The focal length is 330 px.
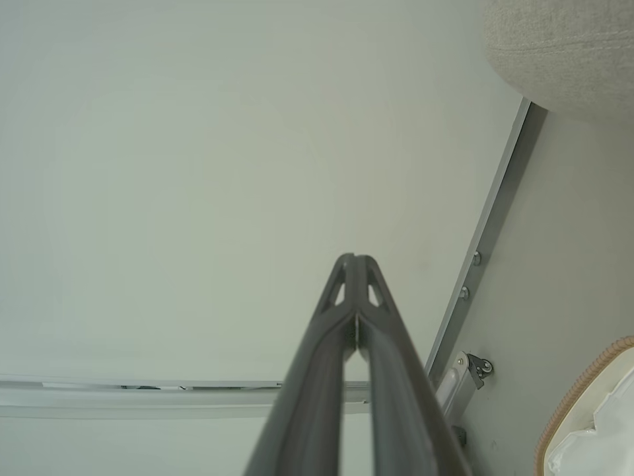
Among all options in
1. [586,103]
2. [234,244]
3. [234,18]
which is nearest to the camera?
[586,103]

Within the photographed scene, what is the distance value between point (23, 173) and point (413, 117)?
716 mm

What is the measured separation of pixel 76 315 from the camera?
0.756 meters

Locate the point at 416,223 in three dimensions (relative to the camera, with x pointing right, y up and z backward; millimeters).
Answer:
(218, 32, -695)

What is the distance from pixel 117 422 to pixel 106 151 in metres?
0.604

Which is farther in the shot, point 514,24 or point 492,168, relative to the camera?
point 492,168

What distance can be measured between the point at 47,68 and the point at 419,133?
0.635m

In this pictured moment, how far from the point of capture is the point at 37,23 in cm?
50.2

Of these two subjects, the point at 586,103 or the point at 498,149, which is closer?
the point at 586,103

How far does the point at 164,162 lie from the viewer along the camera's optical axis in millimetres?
614

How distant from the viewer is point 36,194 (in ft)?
2.041

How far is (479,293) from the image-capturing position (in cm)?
80.0

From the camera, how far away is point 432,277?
30.08 inches

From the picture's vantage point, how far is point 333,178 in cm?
64.4

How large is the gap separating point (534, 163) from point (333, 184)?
1.394ft

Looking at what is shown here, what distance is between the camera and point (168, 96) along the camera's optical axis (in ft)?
1.851

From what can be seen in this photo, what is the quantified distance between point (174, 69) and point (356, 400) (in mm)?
842

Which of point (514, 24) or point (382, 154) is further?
point (382, 154)

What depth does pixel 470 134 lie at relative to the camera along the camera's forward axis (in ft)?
1.989

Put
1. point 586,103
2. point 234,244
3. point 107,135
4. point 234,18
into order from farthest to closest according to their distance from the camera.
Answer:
point 234,244, point 107,135, point 234,18, point 586,103

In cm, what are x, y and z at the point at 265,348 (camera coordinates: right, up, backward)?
(-13.1, -28.4, -84.2)

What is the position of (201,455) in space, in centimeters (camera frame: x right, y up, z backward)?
(-24.7, -46.8, -70.9)

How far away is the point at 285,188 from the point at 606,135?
1.849 feet
